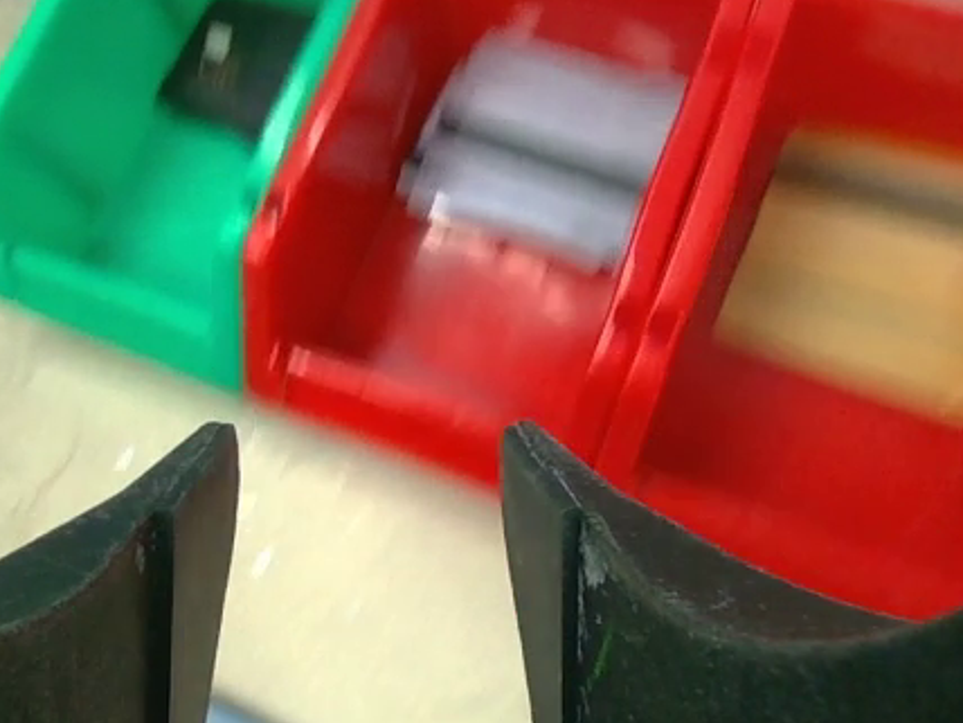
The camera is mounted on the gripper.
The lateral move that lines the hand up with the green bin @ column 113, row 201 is 11 centimeters left.
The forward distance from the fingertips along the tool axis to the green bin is 21 centimeters.
